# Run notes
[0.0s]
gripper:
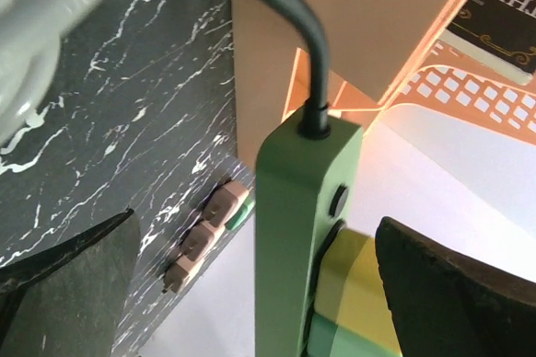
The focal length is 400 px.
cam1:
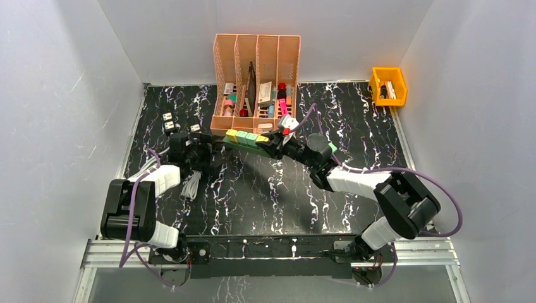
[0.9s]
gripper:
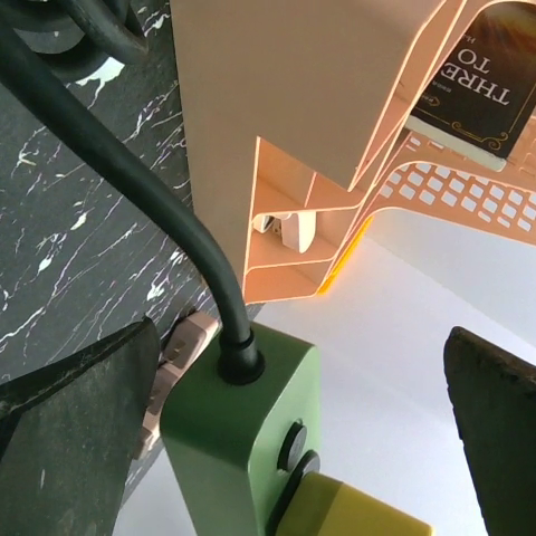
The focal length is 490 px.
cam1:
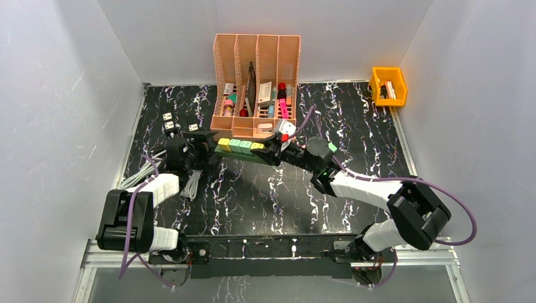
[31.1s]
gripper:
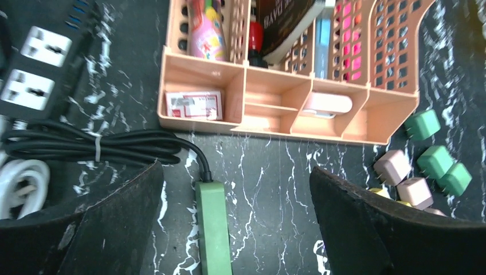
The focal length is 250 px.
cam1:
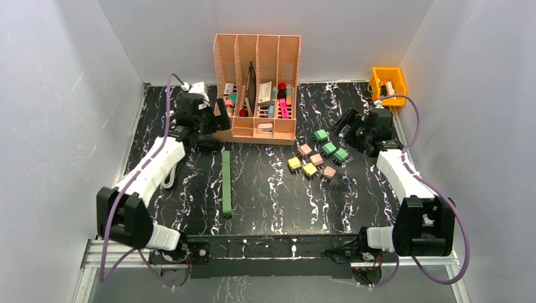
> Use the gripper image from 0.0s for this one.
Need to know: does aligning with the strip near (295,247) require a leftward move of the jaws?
nope
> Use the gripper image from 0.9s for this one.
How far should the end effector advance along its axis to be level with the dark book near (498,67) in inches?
8.8
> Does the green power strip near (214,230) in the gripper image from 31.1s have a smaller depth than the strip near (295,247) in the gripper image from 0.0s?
nope
